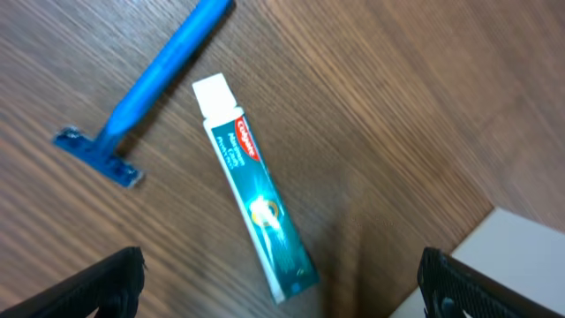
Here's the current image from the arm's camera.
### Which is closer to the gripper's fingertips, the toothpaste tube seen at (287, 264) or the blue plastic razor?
The toothpaste tube is nearest.

